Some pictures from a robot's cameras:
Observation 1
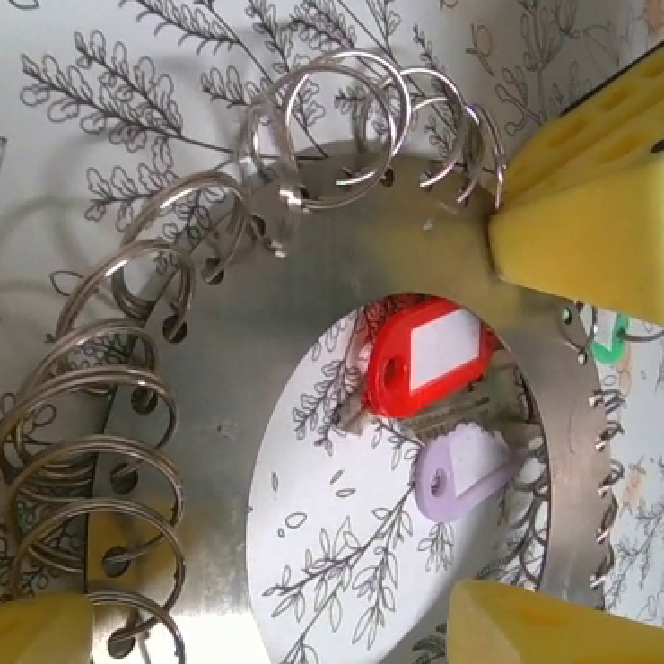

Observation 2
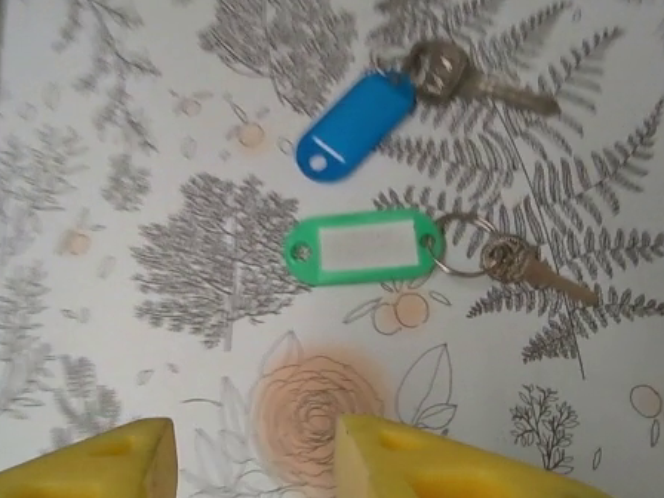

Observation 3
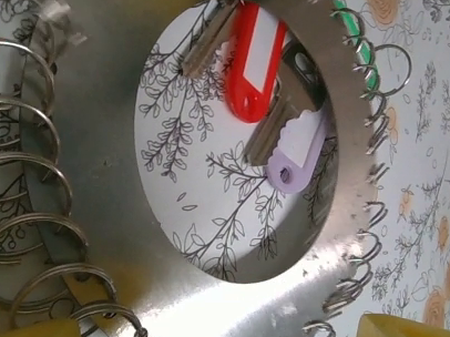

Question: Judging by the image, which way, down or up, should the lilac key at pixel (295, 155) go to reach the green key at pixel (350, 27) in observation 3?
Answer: up

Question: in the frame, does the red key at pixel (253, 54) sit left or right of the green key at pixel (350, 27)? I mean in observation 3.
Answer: left

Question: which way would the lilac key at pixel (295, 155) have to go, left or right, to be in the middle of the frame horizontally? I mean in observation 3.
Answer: left

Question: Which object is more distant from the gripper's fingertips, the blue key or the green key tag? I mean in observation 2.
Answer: the blue key

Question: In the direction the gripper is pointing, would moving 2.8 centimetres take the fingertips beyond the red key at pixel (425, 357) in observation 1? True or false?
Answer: false

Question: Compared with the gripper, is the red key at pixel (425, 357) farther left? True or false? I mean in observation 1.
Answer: false

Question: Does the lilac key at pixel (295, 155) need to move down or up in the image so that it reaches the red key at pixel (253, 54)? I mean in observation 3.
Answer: up

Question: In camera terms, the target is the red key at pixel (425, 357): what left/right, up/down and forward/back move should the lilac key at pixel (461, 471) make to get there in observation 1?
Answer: left: 1.3 centimetres; up: 2.7 centimetres; back: 2.0 centimetres

